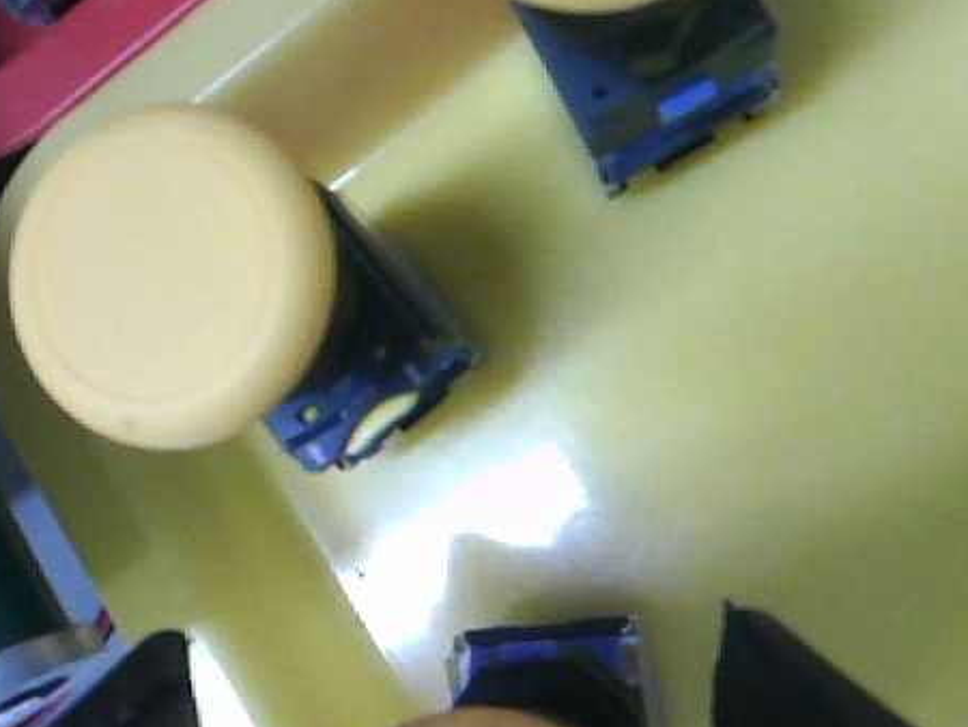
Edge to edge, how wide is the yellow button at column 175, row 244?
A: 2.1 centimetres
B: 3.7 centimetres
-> B
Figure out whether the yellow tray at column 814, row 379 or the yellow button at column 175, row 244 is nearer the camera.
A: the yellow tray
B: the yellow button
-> B
